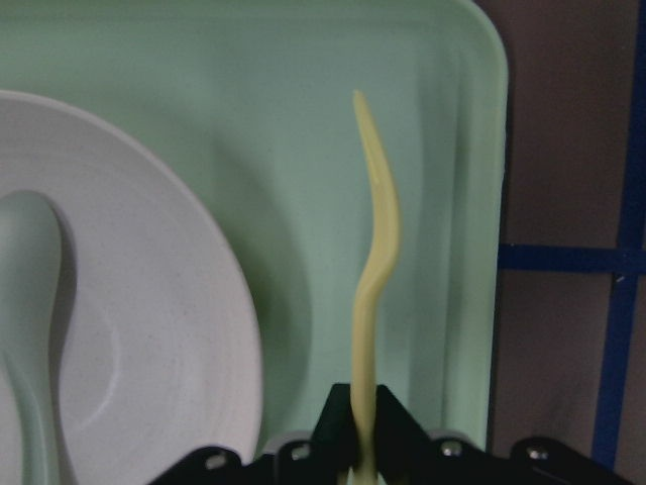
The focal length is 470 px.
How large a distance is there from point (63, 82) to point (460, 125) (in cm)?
16.1

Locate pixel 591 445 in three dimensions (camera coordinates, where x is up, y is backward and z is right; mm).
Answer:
(-82, -191, 110)

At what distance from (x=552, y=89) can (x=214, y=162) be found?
0.446 ft

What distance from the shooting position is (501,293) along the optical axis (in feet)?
0.621

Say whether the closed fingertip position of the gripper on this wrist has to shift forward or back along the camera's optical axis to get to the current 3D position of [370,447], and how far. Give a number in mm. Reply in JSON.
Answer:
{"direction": "back", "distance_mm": 27}

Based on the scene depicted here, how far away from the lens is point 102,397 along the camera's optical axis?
193 mm

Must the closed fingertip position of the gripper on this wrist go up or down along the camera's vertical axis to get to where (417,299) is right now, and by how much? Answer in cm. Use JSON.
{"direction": "up", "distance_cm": 3.5}

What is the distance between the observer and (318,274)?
0.625 ft

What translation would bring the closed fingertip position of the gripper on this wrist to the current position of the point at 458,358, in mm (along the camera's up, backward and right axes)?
(12, -26, 41)

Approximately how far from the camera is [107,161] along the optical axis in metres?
0.176

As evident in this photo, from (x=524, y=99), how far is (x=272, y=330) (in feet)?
0.446

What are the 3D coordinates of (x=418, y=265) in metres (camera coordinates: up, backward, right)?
(-0.008, -0.188, 0.038)

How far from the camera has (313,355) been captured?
193 millimetres

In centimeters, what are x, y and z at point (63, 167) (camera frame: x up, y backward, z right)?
(3.0, -18.3, -10.2)

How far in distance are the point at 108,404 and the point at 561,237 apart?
19.6cm

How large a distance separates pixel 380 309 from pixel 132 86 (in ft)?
0.441

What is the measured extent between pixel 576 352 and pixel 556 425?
32 millimetres

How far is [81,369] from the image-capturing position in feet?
0.632

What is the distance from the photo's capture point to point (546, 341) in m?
0.188

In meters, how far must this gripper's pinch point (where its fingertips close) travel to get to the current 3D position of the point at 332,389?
0.016

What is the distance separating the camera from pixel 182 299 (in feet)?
0.615

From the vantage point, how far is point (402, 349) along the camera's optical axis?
7.49 inches
